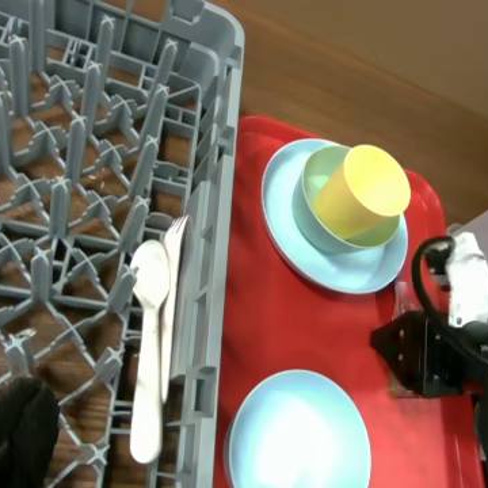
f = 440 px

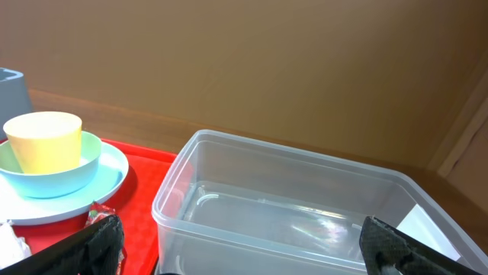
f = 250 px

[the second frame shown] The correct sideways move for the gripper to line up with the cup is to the left.
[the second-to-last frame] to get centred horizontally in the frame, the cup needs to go left.
